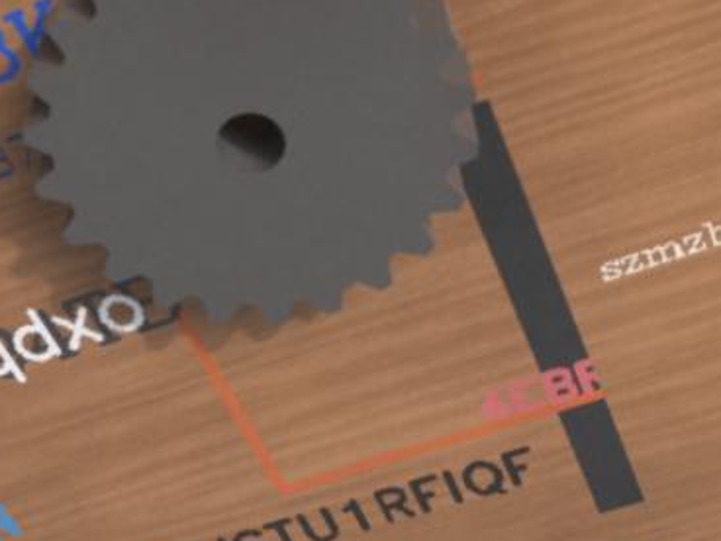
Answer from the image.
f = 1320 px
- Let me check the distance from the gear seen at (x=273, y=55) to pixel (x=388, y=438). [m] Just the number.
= 0.070
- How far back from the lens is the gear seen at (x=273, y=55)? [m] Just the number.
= 0.150
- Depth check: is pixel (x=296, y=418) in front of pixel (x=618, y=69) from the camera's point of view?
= nope
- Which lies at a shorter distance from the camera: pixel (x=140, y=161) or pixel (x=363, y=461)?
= pixel (x=140, y=161)
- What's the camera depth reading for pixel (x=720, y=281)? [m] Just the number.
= 0.183
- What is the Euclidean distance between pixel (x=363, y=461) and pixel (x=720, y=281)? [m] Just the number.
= 0.058
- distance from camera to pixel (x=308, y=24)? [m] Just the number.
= 0.148
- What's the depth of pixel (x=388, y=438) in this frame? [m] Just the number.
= 0.198
